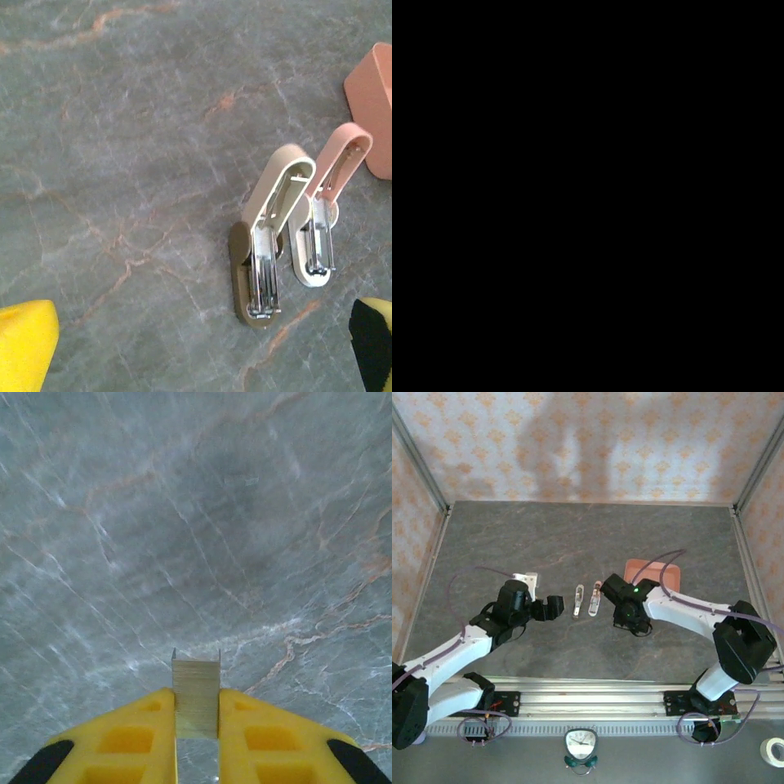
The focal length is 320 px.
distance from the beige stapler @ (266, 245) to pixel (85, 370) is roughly 123 mm
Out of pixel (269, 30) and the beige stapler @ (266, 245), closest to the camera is the beige stapler @ (266, 245).
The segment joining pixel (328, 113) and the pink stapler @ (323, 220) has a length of 129 mm.
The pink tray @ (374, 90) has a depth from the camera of 288 mm.
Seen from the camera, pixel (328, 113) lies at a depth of 306 mm.
